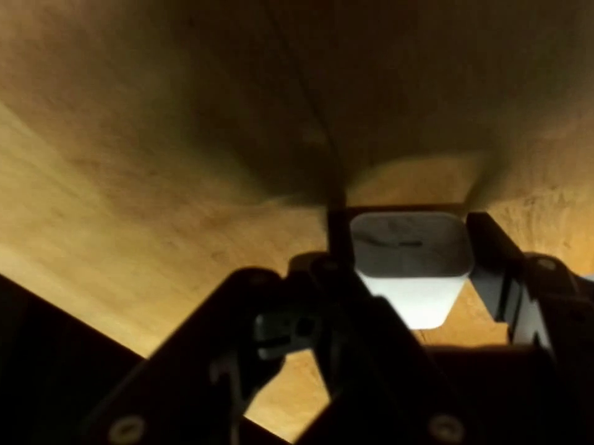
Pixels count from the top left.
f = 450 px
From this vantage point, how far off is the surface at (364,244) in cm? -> 15.2
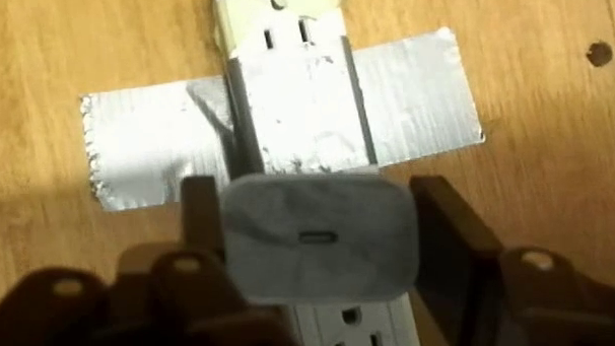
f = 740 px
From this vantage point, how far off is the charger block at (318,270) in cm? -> 16.6
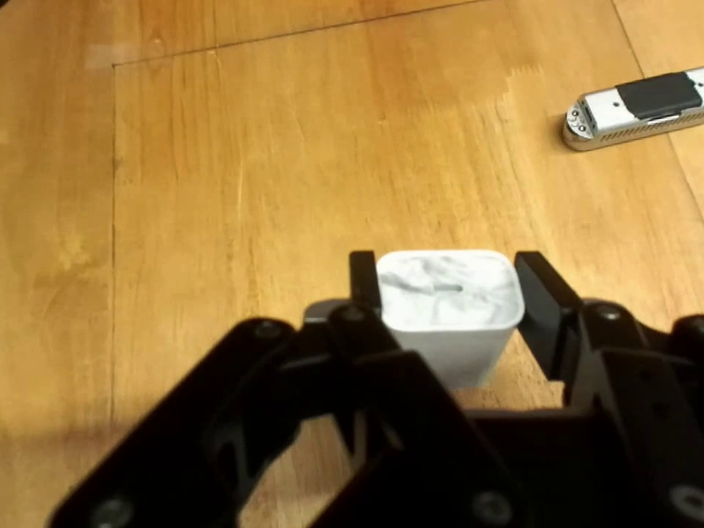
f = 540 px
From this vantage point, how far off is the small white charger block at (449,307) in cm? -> 15.8
